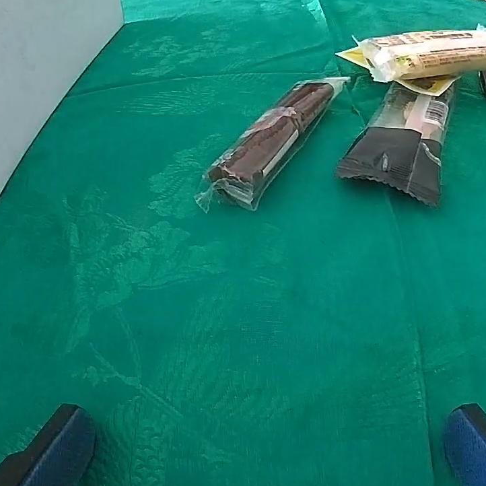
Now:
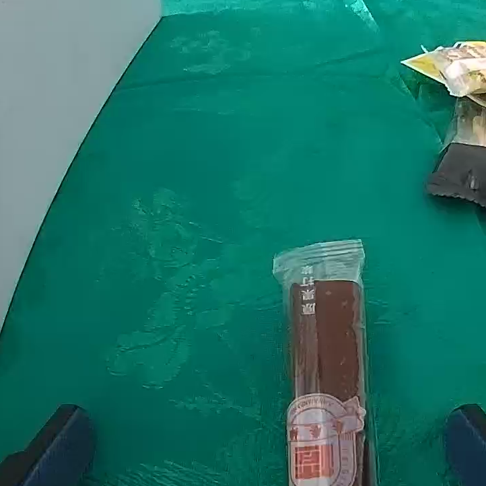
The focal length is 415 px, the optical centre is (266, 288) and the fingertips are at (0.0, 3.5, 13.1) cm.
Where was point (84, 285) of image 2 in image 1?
[13, 272]
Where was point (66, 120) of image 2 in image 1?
[14, 125]
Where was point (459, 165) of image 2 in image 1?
[373, 148]
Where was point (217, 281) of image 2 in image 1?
[120, 265]
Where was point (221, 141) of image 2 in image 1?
[149, 139]
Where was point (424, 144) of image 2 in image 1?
[348, 131]
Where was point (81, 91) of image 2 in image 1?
[31, 98]
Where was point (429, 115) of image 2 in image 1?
[359, 104]
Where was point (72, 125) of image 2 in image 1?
[20, 130]
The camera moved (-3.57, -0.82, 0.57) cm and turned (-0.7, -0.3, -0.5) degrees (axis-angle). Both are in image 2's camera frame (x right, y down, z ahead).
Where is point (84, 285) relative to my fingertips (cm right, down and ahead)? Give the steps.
Match in image 1: (13, 272)
Lens distortion: too large to triangulate
Depth ≈ 14.0 cm
Right of the camera ≈ -6.6 cm
Down from the camera ≈ -0.1 cm
From the fingertips = (right, down, depth) - fingertips = (-6.6, -0.1, 14.0) - (0.0, 3.5, 13.1) = (-6.6, -3.6, 0.9) cm
Would the fingertips close on that exact spot? no
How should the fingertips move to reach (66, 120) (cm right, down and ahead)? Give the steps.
Match in image 1: (14, 125)
Lens distortion: too large to triangulate
Depth ≈ 16.9 cm
Right of the camera ≈ -9.5 cm
Down from the camera ≈ -8.0 cm
From the fingertips = (right, down, depth) - fingertips = (-9.5, -8.0, 16.9) - (0.0, 3.5, 13.1) = (-9.5, -11.5, 3.8) cm
Would the fingertips close on that exact spot? no
